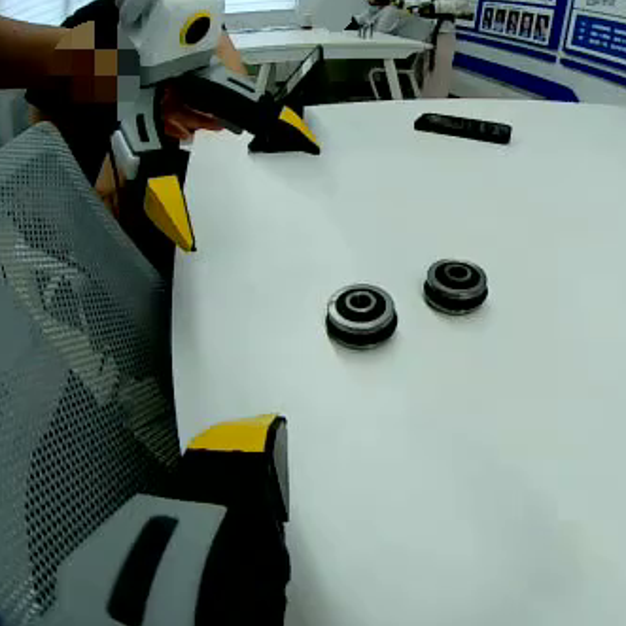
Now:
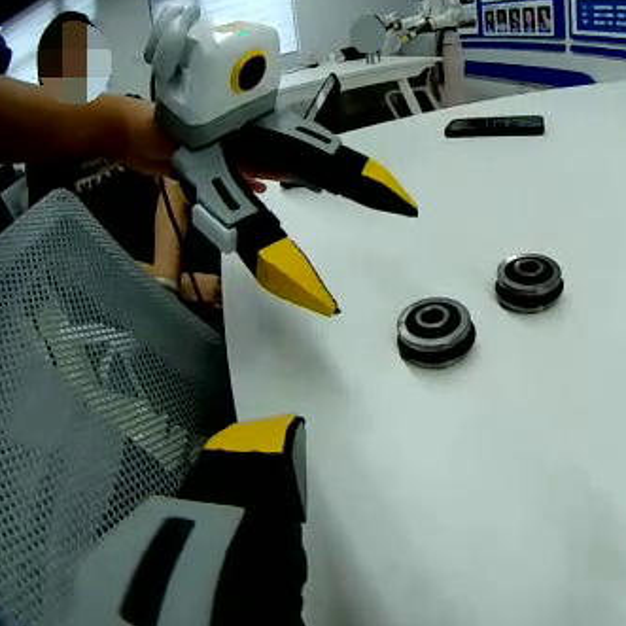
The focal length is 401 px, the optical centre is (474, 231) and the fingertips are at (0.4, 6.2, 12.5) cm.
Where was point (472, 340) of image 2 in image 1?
[393, 329]
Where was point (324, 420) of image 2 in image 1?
[252, 385]
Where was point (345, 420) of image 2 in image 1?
[269, 387]
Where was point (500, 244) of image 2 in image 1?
[439, 245]
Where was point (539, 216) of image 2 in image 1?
[486, 224]
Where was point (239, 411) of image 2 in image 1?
[176, 361]
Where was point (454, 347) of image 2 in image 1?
[376, 332]
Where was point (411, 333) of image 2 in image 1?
[339, 314]
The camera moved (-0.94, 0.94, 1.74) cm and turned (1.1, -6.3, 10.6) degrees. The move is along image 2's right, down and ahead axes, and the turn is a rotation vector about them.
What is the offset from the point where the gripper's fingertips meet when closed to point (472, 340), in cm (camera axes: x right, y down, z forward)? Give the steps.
Same point in image 1: (393, 329)
Lens distortion: too large to triangulate
Estimated depth ≈ 21.5 cm
Right of the camera ≈ -0.1 cm
Down from the camera ≈ 6.0 cm
Offset = (right, down, depth) - fingertips = (-0.1, 6.0, 21.5) - (0.4, 6.2, 12.5) = (-0.5, -0.2, 9.0) cm
Between the fingers? no
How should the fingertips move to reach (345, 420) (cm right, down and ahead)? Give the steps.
Same point in image 1: (269, 387)
Lens distortion: too large to triangulate
Estimated depth ≈ 18.1 cm
Right of the camera ≈ -6.6 cm
Down from the camera ≈ 9.7 cm
Offset = (right, down, depth) - fingertips = (-6.6, 9.7, 18.1) - (0.4, 6.2, 12.5) = (-7.0, 3.5, 5.6) cm
Between the fingers? no
